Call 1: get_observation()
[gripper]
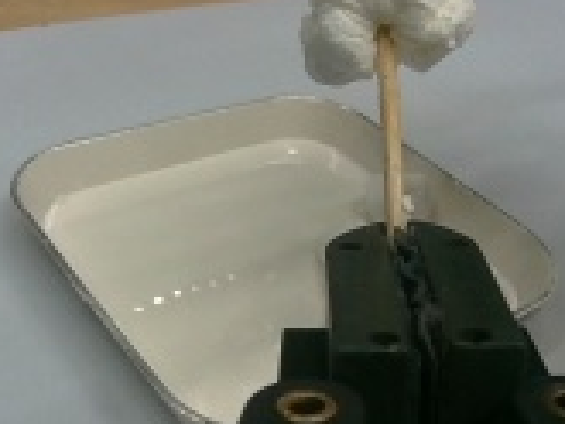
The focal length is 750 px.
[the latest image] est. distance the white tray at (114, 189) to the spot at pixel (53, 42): 13.8 cm
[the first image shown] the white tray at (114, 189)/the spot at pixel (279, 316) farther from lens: The white tray at (114, 189)
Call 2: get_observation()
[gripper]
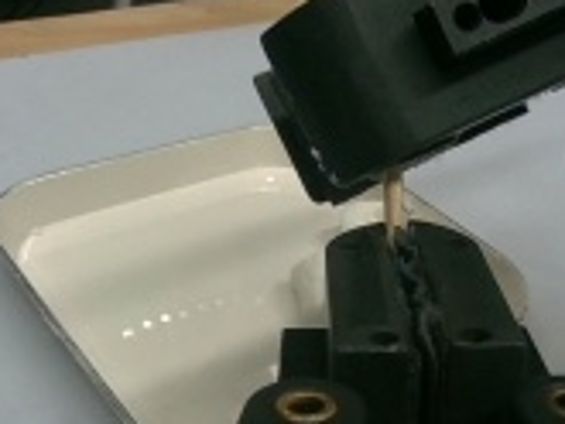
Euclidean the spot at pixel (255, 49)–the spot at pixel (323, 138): 35.9 cm
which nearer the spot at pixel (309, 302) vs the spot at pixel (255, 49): The spot at pixel (309, 302)
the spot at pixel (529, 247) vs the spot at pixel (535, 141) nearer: The spot at pixel (529, 247)
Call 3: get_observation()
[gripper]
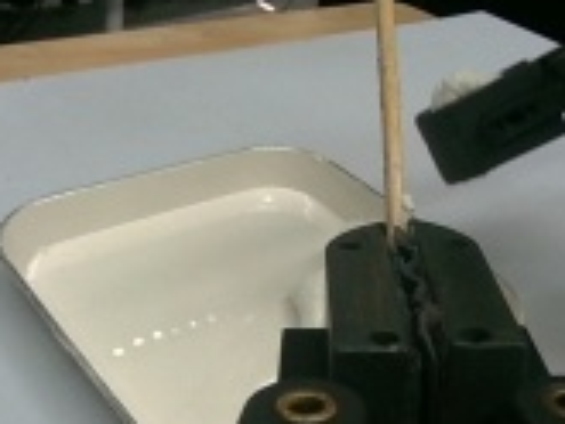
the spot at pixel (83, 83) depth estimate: 42.3 cm
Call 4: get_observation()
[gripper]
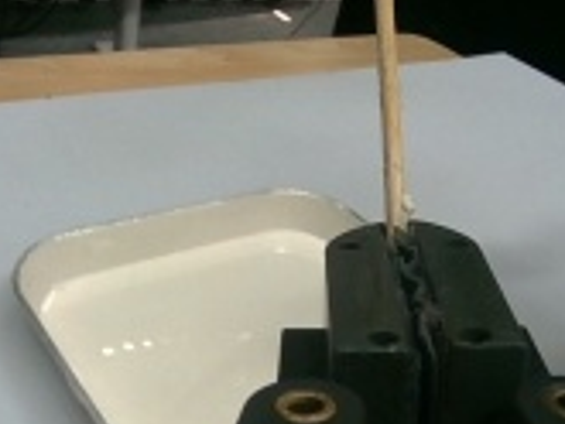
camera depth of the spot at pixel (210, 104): 44.7 cm
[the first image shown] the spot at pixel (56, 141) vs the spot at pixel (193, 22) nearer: The spot at pixel (56, 141)
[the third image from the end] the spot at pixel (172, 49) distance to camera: 44.1 cm
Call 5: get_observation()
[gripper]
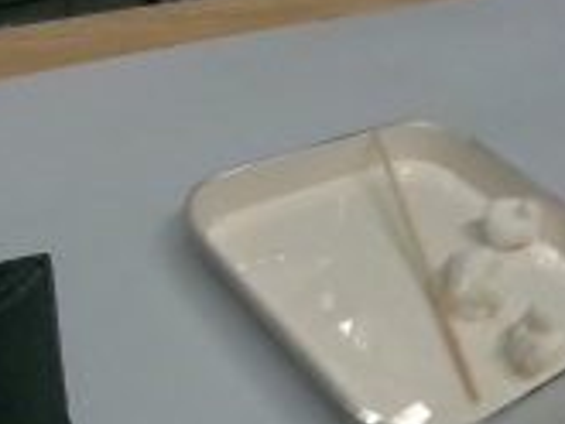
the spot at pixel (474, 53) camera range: 47.8 cm
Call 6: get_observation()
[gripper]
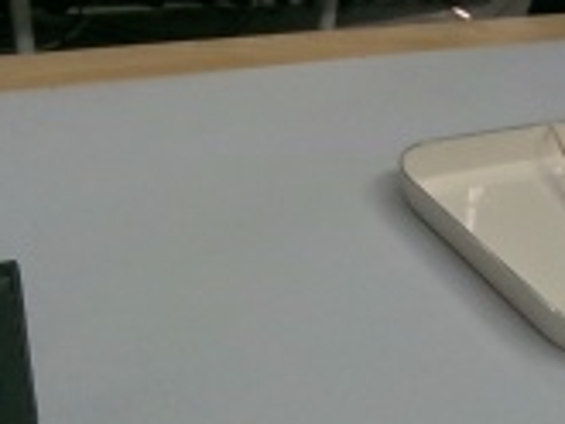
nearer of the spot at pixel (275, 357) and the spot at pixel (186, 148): The spot at pixel (275, 357)
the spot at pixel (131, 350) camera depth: 26.0 cm
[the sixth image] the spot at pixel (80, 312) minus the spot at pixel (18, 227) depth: -4.1 cm
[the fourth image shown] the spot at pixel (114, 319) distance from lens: 27.6 cm
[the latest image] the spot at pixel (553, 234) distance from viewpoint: 34.2 cm
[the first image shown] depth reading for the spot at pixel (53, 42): 39.3 cm
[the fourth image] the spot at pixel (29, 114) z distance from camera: 39.6 cm
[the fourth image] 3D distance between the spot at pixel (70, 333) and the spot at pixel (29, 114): 16.9 cm
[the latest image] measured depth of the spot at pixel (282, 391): 24.9 cm
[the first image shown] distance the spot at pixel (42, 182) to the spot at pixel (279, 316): 9.9 cm
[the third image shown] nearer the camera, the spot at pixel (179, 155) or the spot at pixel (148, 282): The spot at pixel (148, 282)
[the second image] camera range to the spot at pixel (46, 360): 23.2 cm
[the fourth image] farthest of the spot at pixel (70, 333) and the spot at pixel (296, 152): The spot at pixel (296, 152)
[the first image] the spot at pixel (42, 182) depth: 27.2 cm
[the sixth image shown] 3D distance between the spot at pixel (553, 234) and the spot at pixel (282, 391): 16.5 cm
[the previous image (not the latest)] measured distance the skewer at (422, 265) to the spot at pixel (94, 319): 13.2 cm
